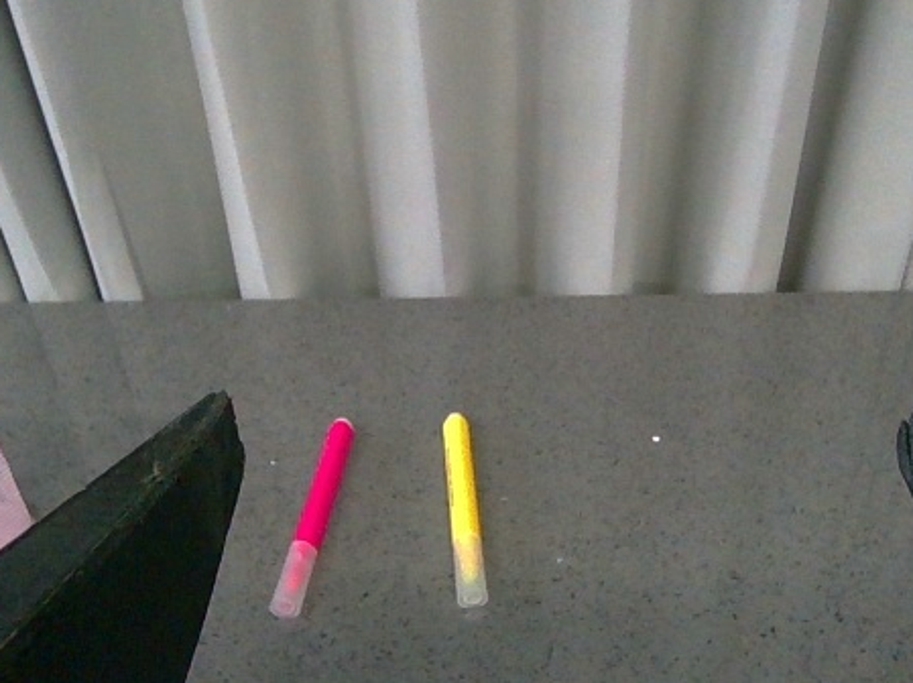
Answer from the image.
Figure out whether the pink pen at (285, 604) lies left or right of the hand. The pink pen lies to the gripper's left.
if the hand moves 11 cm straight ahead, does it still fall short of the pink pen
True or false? true
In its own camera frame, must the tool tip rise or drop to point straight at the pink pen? Judging by the wrist camera, the tool tip reaches alignment with the pink pen by moving down.
